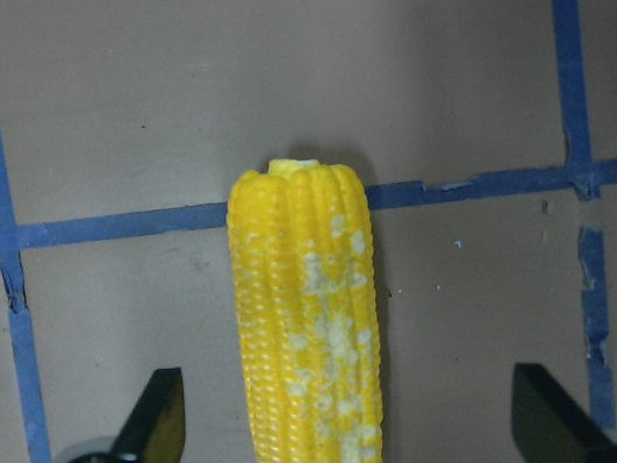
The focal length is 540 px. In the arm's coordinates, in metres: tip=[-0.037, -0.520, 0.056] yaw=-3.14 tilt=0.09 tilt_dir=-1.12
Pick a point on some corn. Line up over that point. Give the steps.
Corn: pixel (296, 219)
Where the gripper would land: (342, 358)
Error right in the picture ~ -0.014 m
Error up in the picture ~ 0.047 m
Picture right, in the arm's axes = (cos(yaw), sin(yaw)) = (cos(-3.14), sin(-3.14)) = (-1.000, -0.002)
Picture up, in the arm's axes = (-sin(yaw), cos(yaw)) = (0.002, -1.000)
Move = error right * picture right + error up * picture up = -0.014 * (-1.000, -0.002) + 0.047 * (0.002, -1.000) = (0.014, -0.047) m
Target = tip + move = (-0.037, -0.520) + (0.014, -0.047) = (-0.023, -0.567) m
Distance to move = sqrt(0.014**2 + (-0.047)**2) = 0.049 m
Lined up before the move (within 0.02 m)? 0.049 >= 0.02, so no
